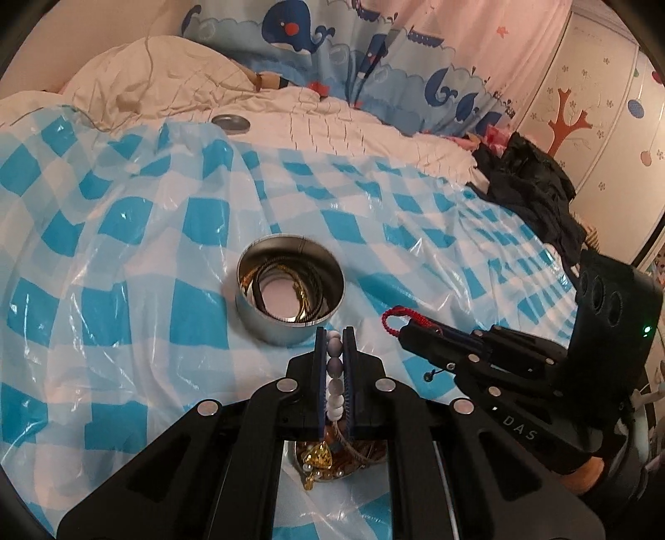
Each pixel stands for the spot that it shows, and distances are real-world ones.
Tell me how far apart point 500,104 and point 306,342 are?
1656 millimetres

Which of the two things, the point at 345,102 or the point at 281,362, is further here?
the point at 345,102

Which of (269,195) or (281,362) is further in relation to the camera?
(269,195)

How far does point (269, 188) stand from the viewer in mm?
371

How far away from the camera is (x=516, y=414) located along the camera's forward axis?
0.077 meters

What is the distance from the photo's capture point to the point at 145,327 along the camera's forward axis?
0.160 metres

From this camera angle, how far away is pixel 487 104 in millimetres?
1015

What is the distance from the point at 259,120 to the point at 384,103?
1.917 feet

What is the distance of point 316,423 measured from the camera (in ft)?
0.223

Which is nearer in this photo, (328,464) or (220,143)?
(328,464)

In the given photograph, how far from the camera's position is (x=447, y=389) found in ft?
0.779

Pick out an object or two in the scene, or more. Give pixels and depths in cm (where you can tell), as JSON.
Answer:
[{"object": "white quilt", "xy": [333, 121], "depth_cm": 69.5}, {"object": "red cord", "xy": [392, 320]}, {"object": "blue-and-white checked plastic sheet", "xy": [124, 233], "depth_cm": 19.9}, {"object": "white bead bracelet", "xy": [336, 374]}, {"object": "metal lid", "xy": [231, 122], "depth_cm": 52.7}, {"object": "pillow", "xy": [158, 78]}]

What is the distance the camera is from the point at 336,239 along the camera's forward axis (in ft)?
1.001

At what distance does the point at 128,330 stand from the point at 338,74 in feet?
3.512

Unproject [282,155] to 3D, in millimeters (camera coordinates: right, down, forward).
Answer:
(-99, -238, 490)

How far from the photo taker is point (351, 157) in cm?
57.6

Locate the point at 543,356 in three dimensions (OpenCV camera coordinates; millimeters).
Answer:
(148, 60, 125)

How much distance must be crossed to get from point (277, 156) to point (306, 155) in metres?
0.072
